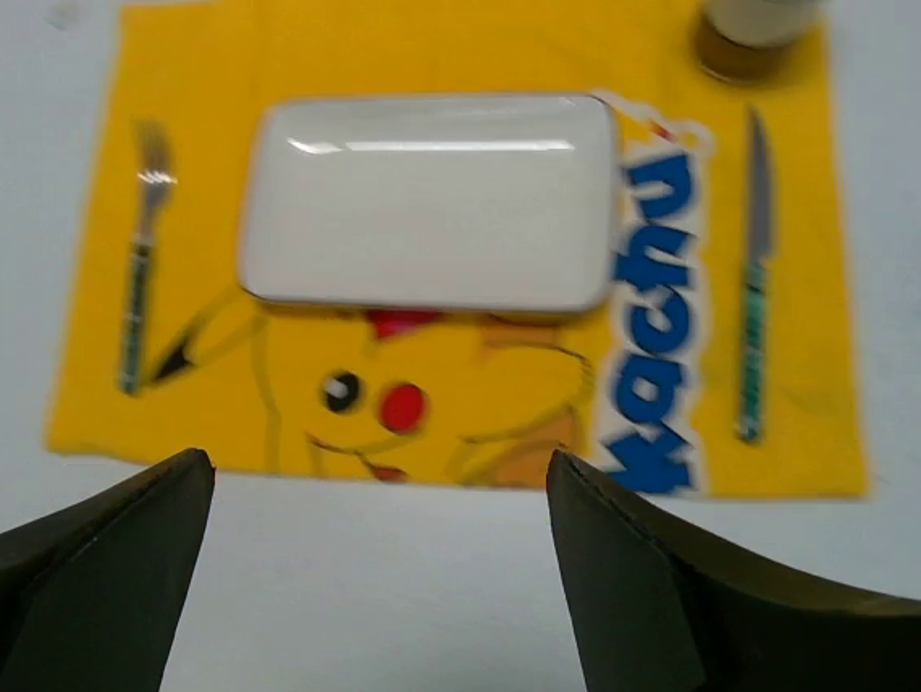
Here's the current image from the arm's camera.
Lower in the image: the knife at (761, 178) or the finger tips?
The finger tips.
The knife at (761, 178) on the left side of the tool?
No.
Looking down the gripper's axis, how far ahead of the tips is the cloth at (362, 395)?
19.8 cm.
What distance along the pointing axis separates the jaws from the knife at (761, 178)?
30.1 cm.
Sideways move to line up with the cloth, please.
2.4 cm left.
